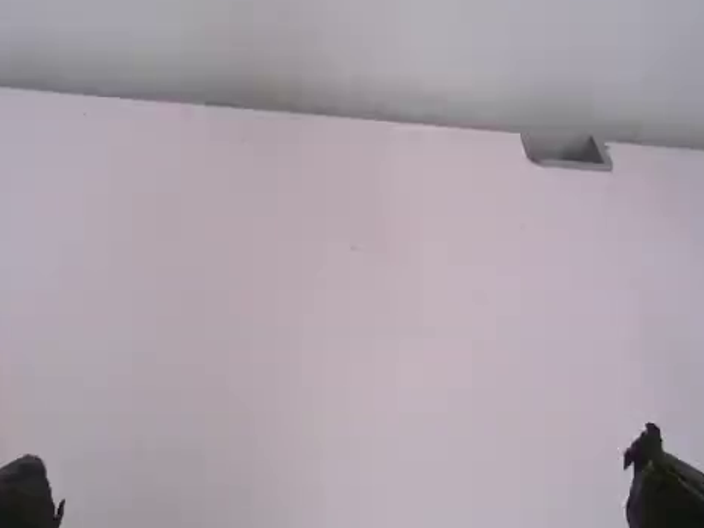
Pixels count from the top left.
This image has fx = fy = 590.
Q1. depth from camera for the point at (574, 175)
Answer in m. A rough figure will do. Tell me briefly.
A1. The range from the camera to the point at (574, 175) is 0.42 m.

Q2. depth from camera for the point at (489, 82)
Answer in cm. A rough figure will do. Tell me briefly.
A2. The point at (489, 82) lies at roughly 42 cm from the camera.

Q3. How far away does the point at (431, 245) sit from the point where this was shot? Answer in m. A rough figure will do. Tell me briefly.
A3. The point at (431, 245) is at a depth of 0.36 m.

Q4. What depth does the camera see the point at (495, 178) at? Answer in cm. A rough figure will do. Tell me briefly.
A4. The point at (495, 178) is at a depth of 40 cm.

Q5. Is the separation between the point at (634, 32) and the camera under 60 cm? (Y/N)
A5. Y

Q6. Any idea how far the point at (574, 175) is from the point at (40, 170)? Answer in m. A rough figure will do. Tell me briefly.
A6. A string stretched from the point at (574, 175) to the point at (40, 170) would measure 0.35 m.

